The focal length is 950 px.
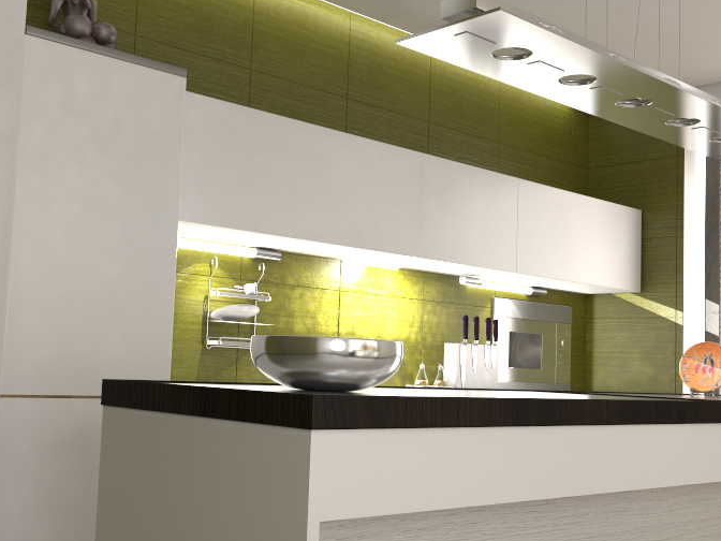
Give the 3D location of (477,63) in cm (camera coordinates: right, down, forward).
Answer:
(31, -54, 252)

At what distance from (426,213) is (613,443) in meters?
1.96

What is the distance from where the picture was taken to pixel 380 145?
12.3 ft

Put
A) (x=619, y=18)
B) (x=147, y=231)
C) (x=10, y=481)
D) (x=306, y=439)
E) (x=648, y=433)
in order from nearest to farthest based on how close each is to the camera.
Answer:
(x=306, y=439), (x=648, y=433), (x=10, y=481), (x=147, y=231), (x=619, y=18)

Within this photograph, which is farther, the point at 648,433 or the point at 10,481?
the point at 10,481

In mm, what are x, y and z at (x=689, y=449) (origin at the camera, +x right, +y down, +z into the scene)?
(772, 420, 2282)

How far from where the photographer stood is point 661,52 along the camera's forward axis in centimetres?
443

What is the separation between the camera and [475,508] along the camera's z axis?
2.05 meters

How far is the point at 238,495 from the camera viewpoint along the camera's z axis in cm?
158

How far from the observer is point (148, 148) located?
2.84 metres

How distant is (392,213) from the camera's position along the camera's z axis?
3764 millimetres

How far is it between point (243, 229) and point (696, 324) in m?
2.76

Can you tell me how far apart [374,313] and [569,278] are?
1040mm

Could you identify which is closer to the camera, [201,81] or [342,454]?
[342,454]

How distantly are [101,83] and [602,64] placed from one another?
1400mm

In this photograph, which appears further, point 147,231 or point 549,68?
point 147,231

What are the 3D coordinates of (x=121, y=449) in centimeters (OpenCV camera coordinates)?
(-47, 36, 187)

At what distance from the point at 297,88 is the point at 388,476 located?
2.58m

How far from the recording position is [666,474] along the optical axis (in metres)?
2.21

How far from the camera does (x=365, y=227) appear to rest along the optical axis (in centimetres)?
366

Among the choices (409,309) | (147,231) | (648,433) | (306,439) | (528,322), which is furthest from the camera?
(528,322)

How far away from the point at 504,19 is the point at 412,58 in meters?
2.22

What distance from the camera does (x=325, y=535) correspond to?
5.74ft
